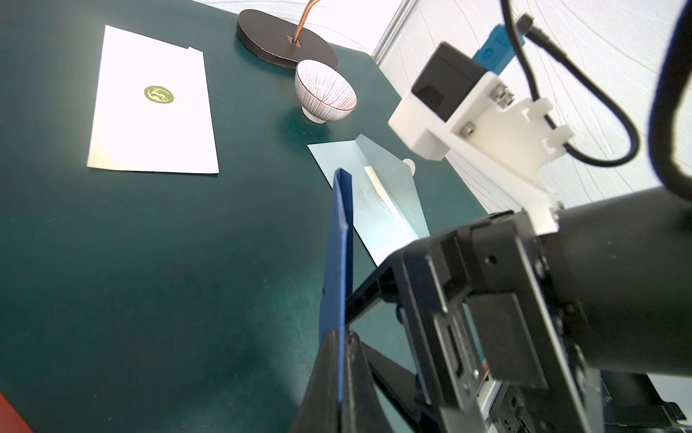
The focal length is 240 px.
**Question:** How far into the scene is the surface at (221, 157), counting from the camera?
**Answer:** 297 millimeters

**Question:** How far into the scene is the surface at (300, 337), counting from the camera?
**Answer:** 238 millimeters

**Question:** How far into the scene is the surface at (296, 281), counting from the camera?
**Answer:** 264 millimeters

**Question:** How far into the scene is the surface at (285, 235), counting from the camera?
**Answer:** 286 millimeters

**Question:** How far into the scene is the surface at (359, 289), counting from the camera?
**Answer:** 134 millimeters

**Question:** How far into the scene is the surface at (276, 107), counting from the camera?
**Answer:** 398 millimeters

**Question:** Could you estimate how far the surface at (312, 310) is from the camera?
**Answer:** 257 millimeters

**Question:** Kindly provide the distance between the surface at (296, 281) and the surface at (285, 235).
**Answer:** 52 millimeters

